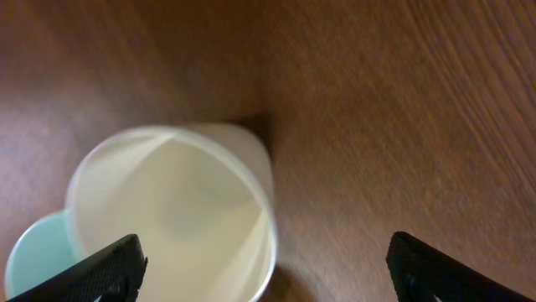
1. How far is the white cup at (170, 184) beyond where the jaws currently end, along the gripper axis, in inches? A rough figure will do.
roughly 3 inches
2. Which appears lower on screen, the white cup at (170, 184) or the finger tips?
the finger tips
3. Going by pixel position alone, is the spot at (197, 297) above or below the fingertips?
below
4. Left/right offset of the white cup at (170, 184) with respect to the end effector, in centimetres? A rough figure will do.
6 centimetres to the left
